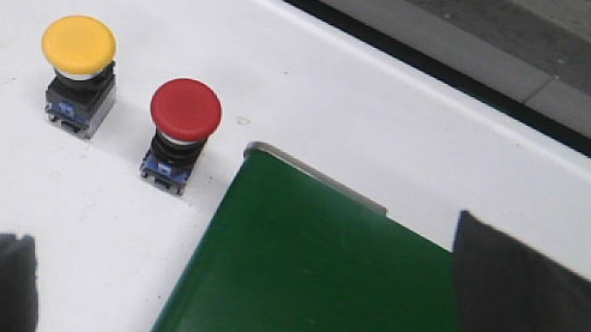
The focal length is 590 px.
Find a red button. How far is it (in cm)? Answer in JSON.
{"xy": [186, 109], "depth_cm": 30.9}
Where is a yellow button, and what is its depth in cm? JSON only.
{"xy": [77, 43], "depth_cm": 31.4}
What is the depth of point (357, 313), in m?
0.283
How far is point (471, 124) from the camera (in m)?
0.441
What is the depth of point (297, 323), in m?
0.274
